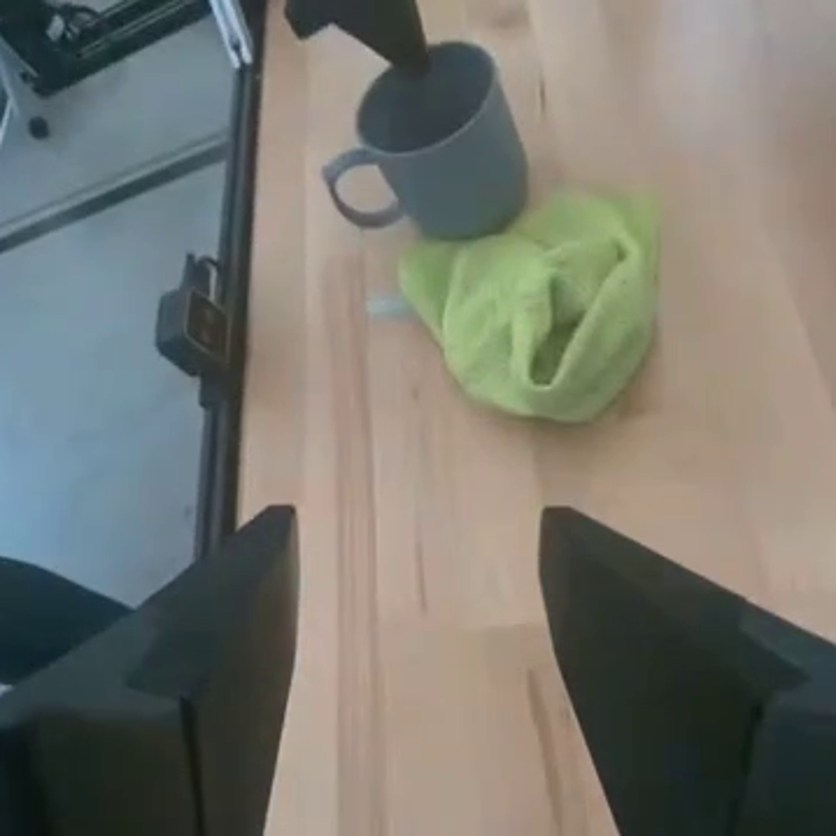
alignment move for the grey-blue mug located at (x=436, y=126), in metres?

right by 0.034 and up by 0.058

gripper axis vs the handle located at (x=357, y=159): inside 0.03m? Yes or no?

no

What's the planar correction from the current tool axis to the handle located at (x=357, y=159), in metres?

left by 0.015 and up by 0.039

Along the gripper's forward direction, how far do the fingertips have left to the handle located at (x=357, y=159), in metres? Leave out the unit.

0.409

